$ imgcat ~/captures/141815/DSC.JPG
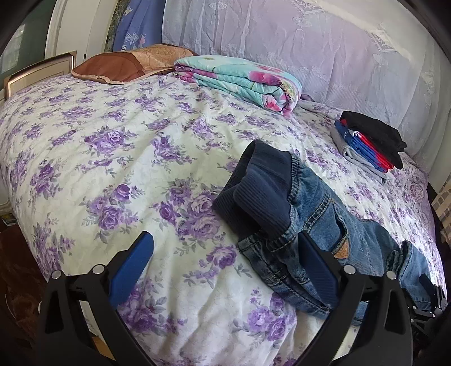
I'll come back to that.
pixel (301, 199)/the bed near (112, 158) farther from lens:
The bed near (112, 158).
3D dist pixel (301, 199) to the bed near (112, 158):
0.190 m.
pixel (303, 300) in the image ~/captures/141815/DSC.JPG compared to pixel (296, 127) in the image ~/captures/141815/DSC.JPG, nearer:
Pixel (303, 300) in the image ~/captures/141815/DSC.JPG.
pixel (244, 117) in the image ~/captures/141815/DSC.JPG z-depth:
0.358 m.
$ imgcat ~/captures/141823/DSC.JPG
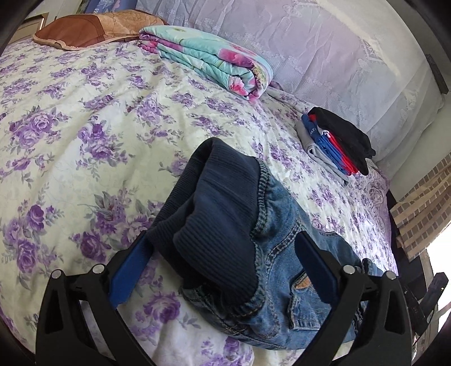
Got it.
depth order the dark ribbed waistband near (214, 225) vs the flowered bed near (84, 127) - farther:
The flowered bed.
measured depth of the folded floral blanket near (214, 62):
0.382 m.
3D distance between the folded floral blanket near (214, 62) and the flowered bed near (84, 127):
0.406 m.
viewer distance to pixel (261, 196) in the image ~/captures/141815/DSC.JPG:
0.109 m.
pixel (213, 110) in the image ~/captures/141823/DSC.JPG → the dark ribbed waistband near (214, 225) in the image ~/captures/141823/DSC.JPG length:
0.255 m.
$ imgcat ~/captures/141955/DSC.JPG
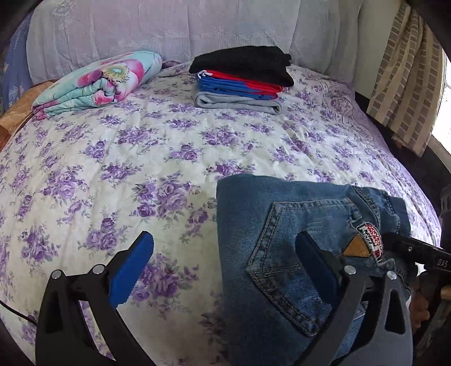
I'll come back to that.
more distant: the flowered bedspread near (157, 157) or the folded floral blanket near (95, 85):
The folded floral blanket.
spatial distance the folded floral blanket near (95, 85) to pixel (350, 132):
0.826 m.
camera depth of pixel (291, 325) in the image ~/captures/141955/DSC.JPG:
0.067 m.
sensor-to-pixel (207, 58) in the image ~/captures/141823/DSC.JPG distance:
0.378 m.
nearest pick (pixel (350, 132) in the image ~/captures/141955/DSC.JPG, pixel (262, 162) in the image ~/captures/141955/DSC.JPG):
Pixel (262, 162) in the image ~/captures/141955/DSC.JPG.
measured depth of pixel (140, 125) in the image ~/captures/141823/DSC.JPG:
0.165 m.
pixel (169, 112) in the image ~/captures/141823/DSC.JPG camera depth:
0.211 m.
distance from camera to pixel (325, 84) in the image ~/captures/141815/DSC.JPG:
0.649 m.
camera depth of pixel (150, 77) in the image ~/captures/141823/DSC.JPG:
0.252 m.
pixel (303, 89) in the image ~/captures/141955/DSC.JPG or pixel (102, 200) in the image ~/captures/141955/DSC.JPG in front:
Pixel (102, 200) in the image ~/captures/141955/DSC.JPG.
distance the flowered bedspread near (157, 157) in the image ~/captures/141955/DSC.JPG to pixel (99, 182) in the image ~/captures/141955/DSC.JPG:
0.094 m.
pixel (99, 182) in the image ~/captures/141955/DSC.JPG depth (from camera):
0.186 m.
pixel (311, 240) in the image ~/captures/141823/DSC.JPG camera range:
0.091 m.
